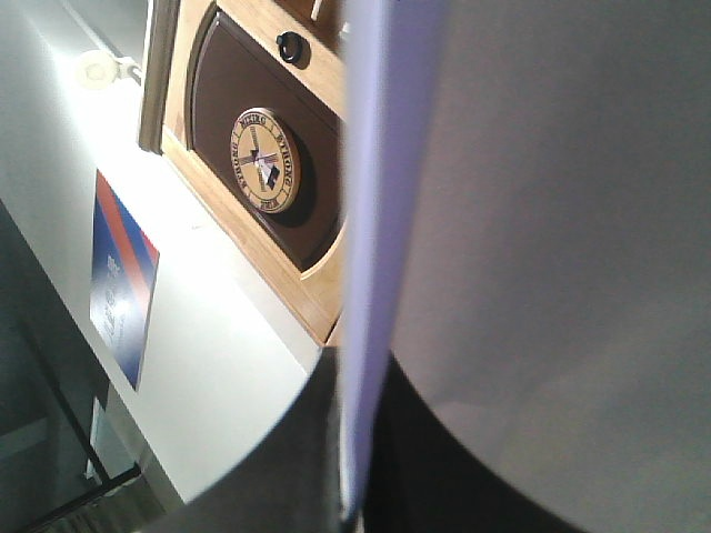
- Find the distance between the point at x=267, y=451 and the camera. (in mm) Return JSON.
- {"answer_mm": 77}
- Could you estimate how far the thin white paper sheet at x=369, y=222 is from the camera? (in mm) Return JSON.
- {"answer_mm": 85}
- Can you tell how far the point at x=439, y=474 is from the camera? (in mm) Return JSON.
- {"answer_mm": 71}
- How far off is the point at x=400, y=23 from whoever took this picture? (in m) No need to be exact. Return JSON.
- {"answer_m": 0.10}
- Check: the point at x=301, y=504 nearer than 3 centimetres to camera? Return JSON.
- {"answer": false}
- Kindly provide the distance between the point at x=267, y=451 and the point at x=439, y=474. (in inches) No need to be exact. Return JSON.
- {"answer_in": 1}
